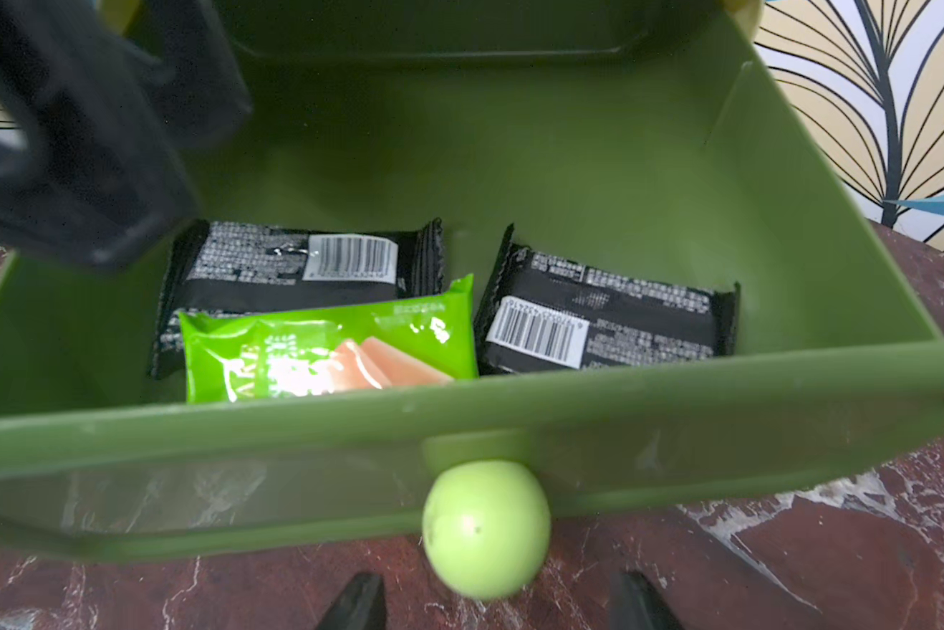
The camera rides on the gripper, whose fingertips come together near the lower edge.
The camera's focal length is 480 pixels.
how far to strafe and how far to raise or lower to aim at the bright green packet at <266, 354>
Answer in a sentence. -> Depth aside, aligning with the bright green packet at <266, 354> needs a move of 5.6 centimeters left and 3.0 centimeters up.
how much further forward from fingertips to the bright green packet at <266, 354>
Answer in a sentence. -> Moving straight along its axis, the tool tip reaches the level of the bright green packet at <266, 354> after 3.6 centimeters.
